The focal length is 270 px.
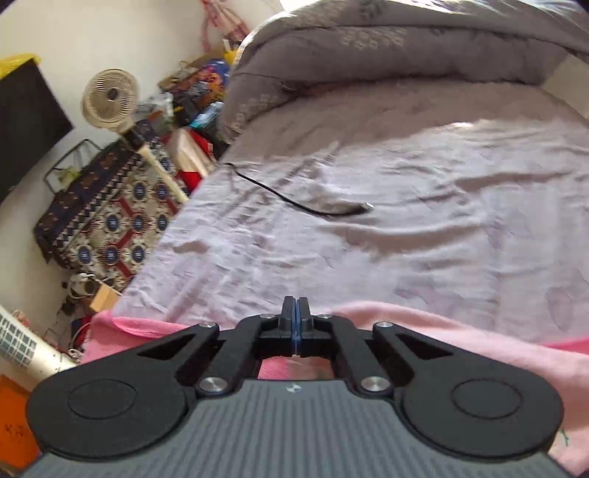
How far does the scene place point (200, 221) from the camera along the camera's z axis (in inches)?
15.55

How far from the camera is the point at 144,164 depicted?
1.123 m

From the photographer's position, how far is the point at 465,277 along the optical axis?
182 mm

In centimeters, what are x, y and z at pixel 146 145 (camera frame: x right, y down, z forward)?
(-68.6, -42.9, 107.9)

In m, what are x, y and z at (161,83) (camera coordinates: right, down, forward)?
(-0.884, -1.024, 1.448)

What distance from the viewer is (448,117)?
34.1 centimetres

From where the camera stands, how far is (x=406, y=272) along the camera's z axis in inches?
8.23

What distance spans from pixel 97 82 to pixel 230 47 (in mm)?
1117

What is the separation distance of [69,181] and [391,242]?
4.004 feet

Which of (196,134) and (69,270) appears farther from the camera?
(196,134)

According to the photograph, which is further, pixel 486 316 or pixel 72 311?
pixel 72 311

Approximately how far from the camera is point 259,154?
46.8 centimetres

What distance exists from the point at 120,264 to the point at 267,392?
125.2cm

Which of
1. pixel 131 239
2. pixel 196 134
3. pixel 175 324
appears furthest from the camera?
pixel 196 134

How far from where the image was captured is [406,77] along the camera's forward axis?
0.492m

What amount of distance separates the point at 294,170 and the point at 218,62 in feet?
4.867

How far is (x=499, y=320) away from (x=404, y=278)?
0.280 ft

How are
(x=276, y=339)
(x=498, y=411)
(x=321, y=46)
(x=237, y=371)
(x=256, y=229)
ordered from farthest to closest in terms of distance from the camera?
(x=321, y=46) > (x=256, y=229) > (x=276, y=339) > (x=237, y=371) > (x=498, y=411)

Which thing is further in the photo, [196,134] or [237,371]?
[196,134]

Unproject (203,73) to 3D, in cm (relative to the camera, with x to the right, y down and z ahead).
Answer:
(-55.4, -99.3, 137.4)

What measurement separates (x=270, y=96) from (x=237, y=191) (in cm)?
33.3

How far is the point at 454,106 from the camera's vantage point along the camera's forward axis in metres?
0.357

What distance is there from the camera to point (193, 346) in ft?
0.249
